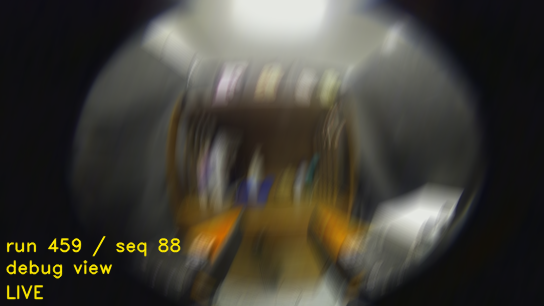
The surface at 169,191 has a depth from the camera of 794 mm.
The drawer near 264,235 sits 315 mm from the camera.
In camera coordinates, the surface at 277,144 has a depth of 701 mm.
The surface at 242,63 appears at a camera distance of 1659 mm.
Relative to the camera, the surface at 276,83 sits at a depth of 1302 mm.
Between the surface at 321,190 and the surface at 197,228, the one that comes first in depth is the surface at 197,228.
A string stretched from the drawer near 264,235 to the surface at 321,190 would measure 368 mm.
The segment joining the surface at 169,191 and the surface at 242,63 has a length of 2197 mm.
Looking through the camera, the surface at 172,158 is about 340 mm away.
